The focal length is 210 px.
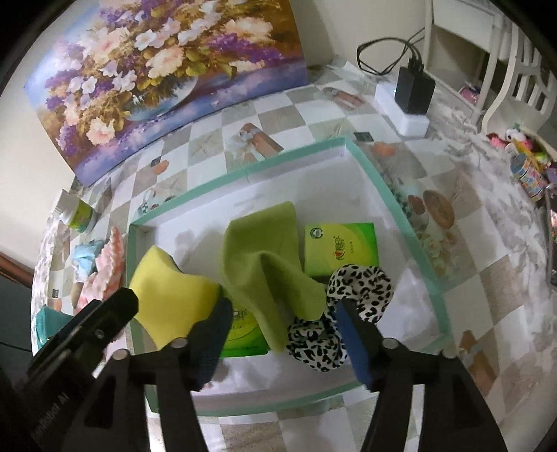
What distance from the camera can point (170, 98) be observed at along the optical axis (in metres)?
0.29

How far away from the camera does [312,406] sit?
150 millimetres

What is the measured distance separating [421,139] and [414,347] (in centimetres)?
28.0

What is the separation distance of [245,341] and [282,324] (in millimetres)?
37

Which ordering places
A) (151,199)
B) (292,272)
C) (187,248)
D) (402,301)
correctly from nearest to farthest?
(292,272), (402,301), (187,248), (151,199)

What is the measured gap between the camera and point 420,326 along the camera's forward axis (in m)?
0.16

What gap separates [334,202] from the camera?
8.63 inches

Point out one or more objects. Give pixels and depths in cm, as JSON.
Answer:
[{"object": "yellow sponge", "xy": [171, 299], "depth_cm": 15.3}, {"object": "green cloth", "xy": [265, 257], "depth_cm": 14.5}, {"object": "leopard scrunchie", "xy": [371, 291], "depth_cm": 13.4}]

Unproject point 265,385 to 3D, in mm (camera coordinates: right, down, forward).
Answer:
(-15, 128, 164)

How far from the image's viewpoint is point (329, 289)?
15.5cm

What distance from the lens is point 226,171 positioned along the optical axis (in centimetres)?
26.6

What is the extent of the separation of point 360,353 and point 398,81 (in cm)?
33.1

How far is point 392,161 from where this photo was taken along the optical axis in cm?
23.0

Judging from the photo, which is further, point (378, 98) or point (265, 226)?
point (378, 98)

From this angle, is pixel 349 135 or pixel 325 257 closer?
pixel 325 257

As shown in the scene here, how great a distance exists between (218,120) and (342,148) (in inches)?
9.19

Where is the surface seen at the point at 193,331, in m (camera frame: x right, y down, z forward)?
(-0.039, 0.038, 0.083)

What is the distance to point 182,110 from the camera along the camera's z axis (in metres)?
0.32
